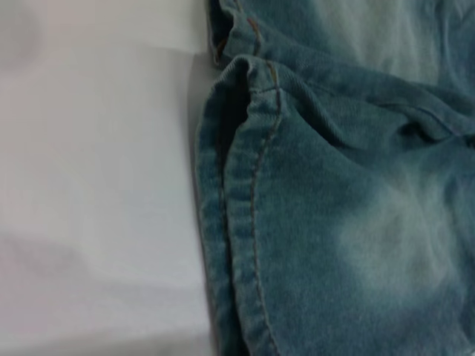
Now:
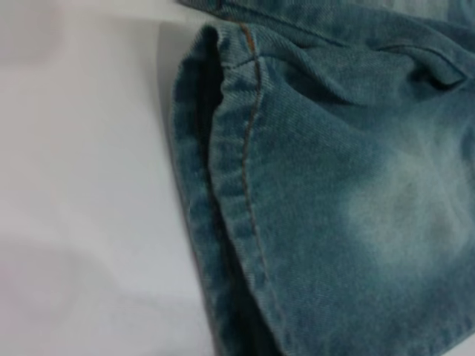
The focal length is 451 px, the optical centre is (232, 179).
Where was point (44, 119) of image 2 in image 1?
[96, 129]
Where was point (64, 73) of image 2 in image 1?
[115, 94]
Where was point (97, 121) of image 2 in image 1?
[137, 135]
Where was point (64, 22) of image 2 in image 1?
[119, 52]
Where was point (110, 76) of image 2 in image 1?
[151, 100]
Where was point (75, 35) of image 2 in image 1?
[126, 63]
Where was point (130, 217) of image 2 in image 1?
[156, 220]
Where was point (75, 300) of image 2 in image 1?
[106, 284]
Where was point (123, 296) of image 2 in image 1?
[145, 287]
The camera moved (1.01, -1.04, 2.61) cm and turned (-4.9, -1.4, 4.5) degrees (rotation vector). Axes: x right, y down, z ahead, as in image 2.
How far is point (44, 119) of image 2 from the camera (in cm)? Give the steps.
Match in image 1: (96, 129)
Lens distortion: small
Corrected for the turn = (96, 129) rotated by (4.9, 1.4, -4.5) degrees = (101, 101)
Parallax in x = 101 - 44 = 57 px
Pixels from centre = 101 - 232 = -131 px
Depth = (focal length × move right - pixels from centre × move ahead) / parallax = (451 × 1.01 - (-131) × 2.61) / 57 = (455.51 - (-341.91)) / 57 = 797.42 / 57 = 14.0 cm
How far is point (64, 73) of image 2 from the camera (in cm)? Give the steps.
Match in image 1: (115, 94)
Lens distortion: small
Corrected for the turn = (115, 94) rotated by (4.9, 1.4, -4.5) degrees = (117, 63)
Parallax in x = 117 - 64 = 53 px
Pixels from centre = 117 - 232 = -115 px
Depth = (focal length × move right - pixels from centre × move ahead) / parallax = (451 × 1.01 - (-115) × 2.61) / 53 = (455.51 - (-300.15)) / 53 = 755.66 / 53 = 14.3 cm
